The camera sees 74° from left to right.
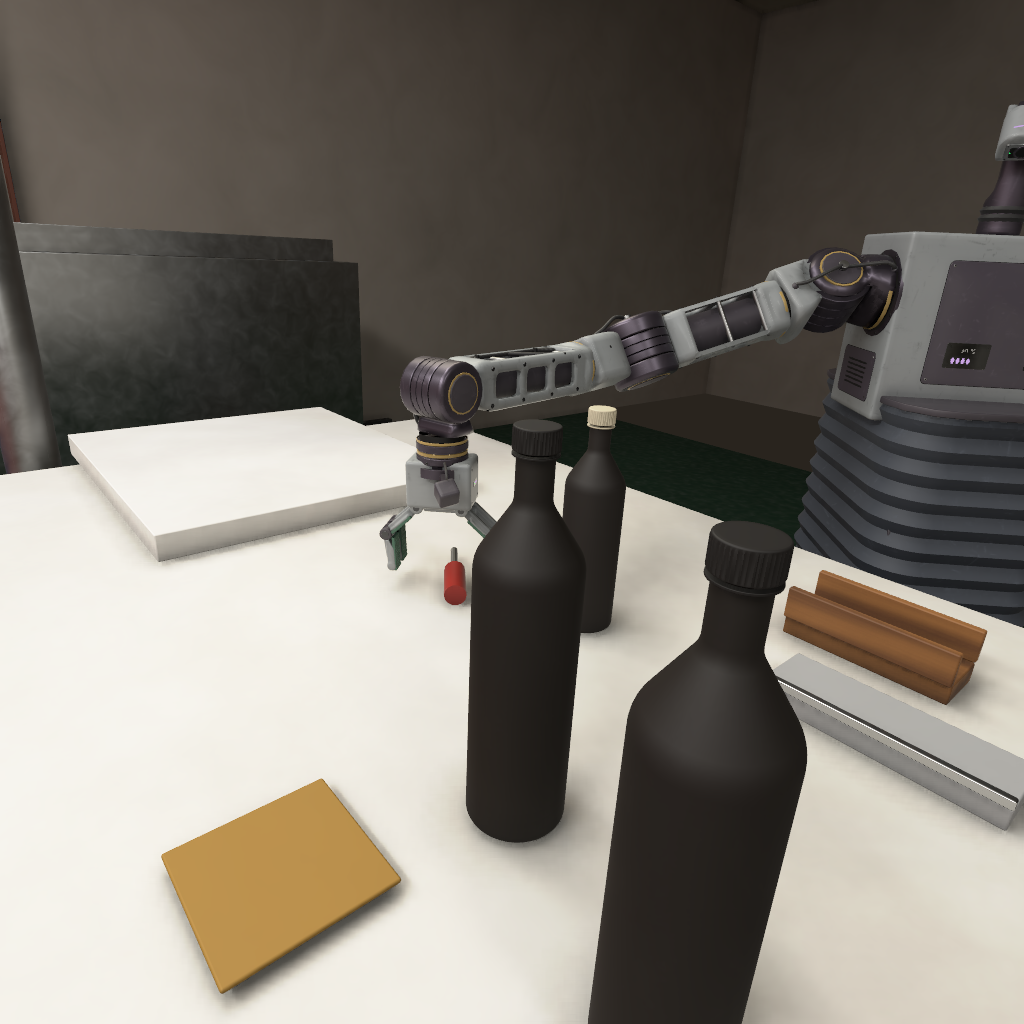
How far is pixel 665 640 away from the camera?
78.0 centimetres

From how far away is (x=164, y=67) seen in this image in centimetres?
320.7

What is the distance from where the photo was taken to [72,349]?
2.135 m

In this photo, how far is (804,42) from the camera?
5615 millimetres

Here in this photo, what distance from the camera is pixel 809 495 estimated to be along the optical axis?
1.424 meters

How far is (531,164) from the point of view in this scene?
4735 mm

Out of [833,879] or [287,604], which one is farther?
[287,604]

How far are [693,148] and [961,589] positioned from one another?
572.1 centimetres

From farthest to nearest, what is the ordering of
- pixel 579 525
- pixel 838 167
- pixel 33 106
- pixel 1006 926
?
pixel 838 167 > pixel 33 106 > pixel 579 525 > pixel 1006 926

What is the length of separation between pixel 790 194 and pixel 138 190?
519.5 cm

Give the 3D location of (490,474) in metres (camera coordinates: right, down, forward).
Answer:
(-0.043, -0.074, 1.335)

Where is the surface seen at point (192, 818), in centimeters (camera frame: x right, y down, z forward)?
(-24.2, 23.2, 50.9)

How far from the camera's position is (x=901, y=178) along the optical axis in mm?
5281

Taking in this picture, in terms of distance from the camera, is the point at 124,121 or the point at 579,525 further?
the point at 124,121

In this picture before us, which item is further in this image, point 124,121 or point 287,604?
point 124,121

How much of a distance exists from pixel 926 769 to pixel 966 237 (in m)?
0.849

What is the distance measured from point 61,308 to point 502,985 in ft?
7.760

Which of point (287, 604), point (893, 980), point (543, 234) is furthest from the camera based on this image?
point (543, 234)

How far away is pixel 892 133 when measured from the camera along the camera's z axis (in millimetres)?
5266

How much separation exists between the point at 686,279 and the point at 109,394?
17.310 ft

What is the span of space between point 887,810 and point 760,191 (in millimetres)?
6724

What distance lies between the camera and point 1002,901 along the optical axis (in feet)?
1.556

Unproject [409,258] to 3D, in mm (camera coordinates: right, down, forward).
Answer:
(-661, -1635, 4341)
